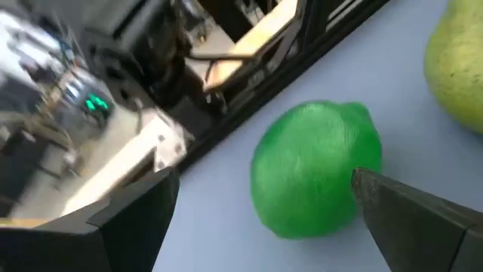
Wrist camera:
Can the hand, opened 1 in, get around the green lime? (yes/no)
no
